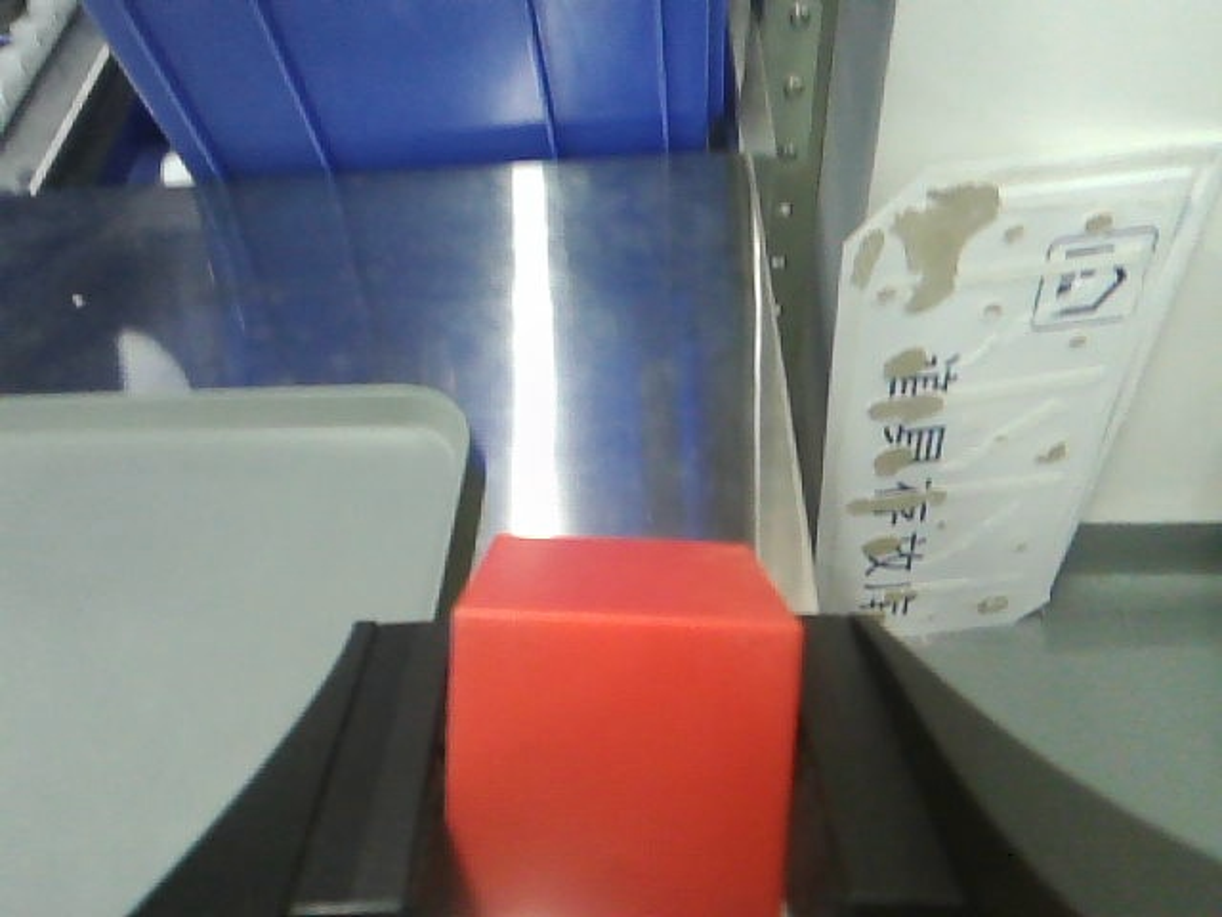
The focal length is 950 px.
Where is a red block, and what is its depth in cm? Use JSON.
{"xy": [623, 726], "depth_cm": 8.6}
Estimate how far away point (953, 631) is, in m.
1.201
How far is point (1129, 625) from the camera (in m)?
1.179
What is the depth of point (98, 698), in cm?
32.4
